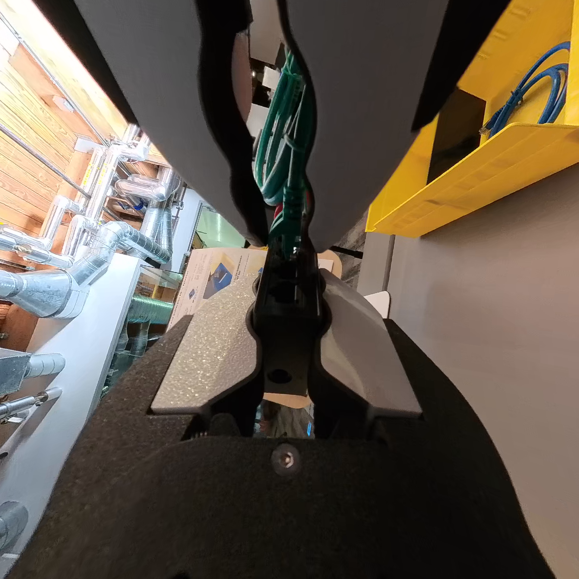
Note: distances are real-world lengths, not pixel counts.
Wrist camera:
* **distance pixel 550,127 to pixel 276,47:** 640 cm
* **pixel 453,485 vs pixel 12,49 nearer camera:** pixel 453,485
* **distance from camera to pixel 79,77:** 207 cm
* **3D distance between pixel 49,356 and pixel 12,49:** 247 cm
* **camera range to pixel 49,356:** 233 cm
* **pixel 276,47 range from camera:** 469 cm
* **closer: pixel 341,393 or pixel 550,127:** pixel 341,393
